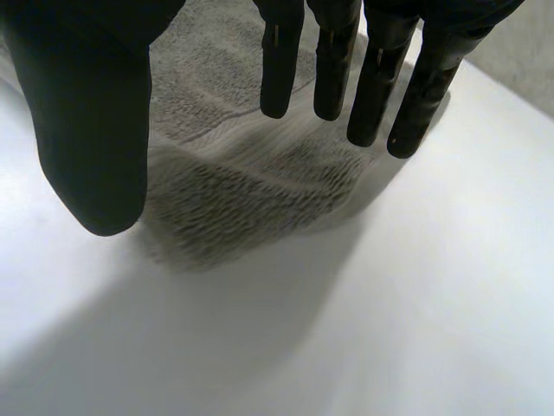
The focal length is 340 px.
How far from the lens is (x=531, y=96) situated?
545 mm

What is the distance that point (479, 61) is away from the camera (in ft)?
1.840

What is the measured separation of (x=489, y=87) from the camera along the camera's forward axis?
52.1 cm
